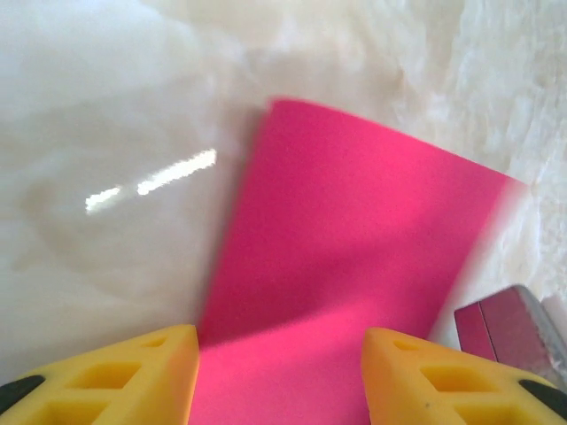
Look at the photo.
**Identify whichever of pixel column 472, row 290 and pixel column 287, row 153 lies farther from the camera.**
It's pixel column 472, row 290.

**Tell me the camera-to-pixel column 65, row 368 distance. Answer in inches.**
Close to 2.6 in.

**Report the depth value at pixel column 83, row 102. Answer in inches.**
Approximately 3.1 in.

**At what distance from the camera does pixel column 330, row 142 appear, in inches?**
Somewhere near 4.6 in.

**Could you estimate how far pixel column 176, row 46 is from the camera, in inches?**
Approximately 3.5 in.

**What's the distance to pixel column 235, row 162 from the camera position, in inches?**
Maybe 4.0 in.

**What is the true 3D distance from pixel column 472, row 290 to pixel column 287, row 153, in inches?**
Somewhere around 6.1 in.

